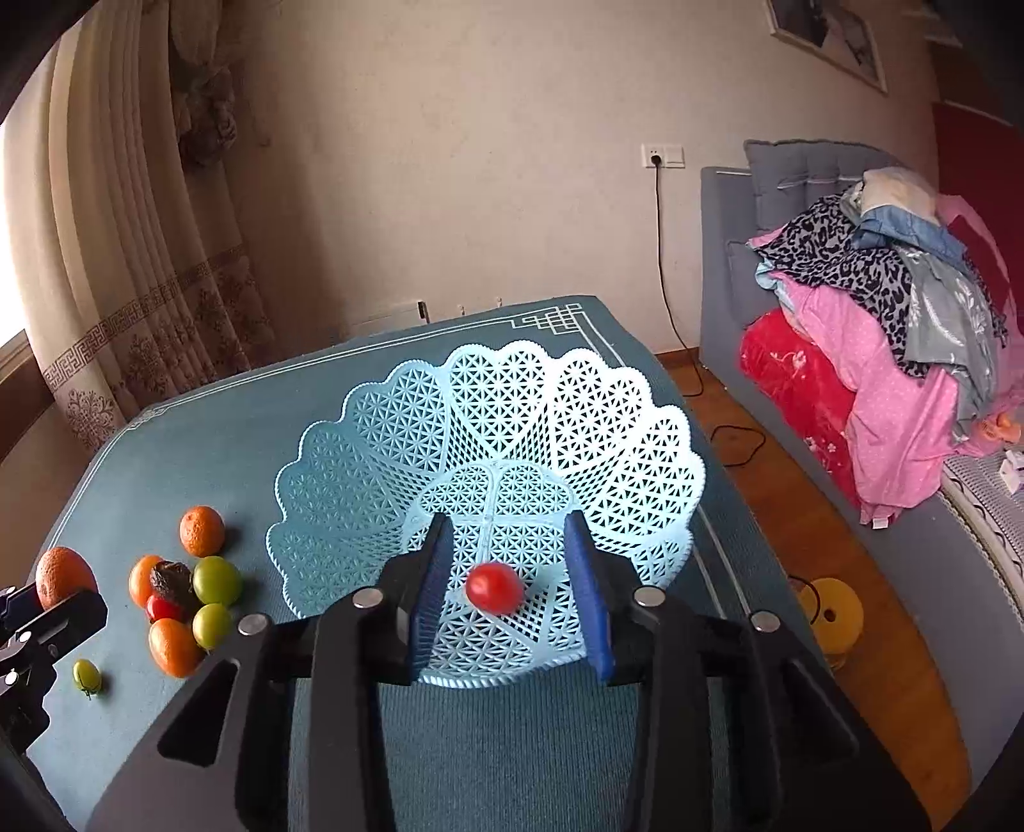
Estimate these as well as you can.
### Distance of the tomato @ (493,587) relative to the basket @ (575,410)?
I'd say 0.132 m.

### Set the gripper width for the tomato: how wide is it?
Looks like 0.027 m.

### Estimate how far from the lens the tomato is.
Looks like 0.161 m.

